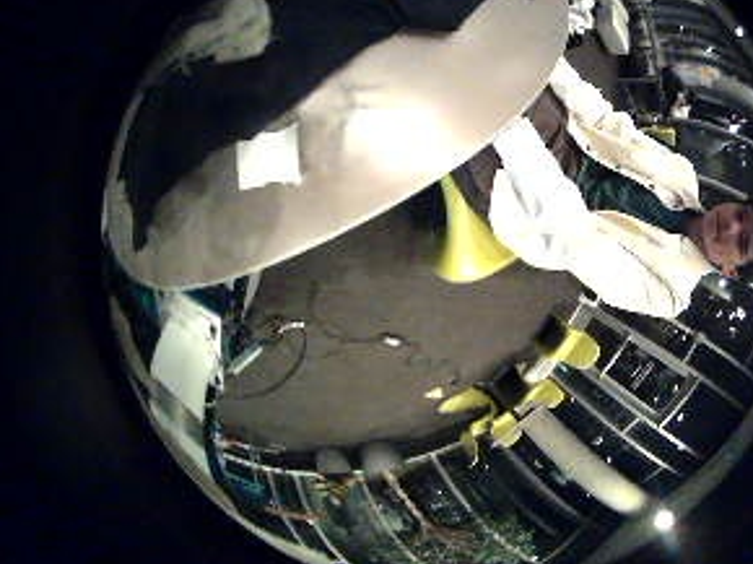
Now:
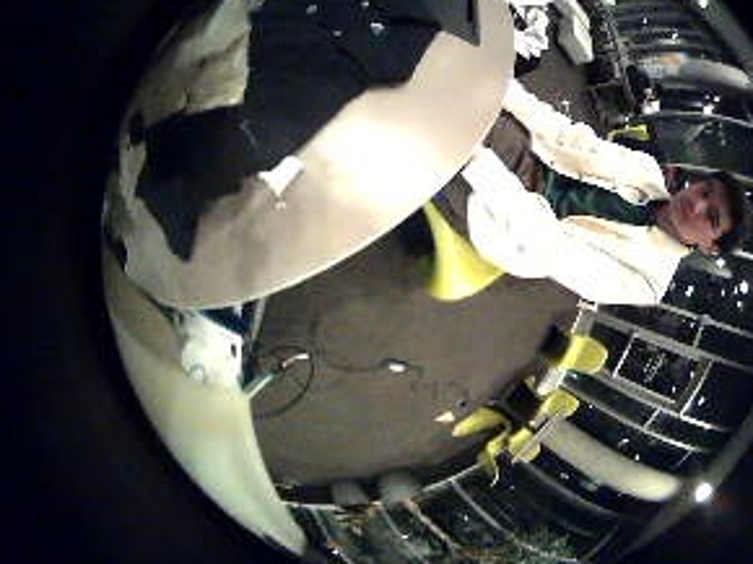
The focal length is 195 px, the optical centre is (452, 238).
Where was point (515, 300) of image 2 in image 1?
[519, 286]
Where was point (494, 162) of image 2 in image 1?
[531, 136]
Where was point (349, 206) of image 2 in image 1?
[351, 163]
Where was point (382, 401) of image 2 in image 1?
[376, 373]
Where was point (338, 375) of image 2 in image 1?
[334, 345]
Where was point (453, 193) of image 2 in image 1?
[479, 166]
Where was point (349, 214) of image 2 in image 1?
[350, 174]
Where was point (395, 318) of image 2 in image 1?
[397, 292]
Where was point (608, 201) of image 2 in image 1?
[644, 200]
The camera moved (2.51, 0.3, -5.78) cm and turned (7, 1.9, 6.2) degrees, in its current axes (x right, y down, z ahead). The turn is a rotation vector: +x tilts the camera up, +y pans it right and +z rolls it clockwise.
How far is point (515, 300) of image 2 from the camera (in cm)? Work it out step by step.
Same point in image 1: (519, 286)
Lens distortion: small
With the camera's turn undone = (519, 286) rotated by (-7, -1.9, -6.2) degrees = (520, 304)
Parallax in x = 520 − 515 = 5 px, too small to triangulate
Depth ≈ 162.4 cm
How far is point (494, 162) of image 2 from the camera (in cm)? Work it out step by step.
Same point in image 1: (531, 136)
Lens distortion: too large to triangulate
Depth ≈ 38.9 cm
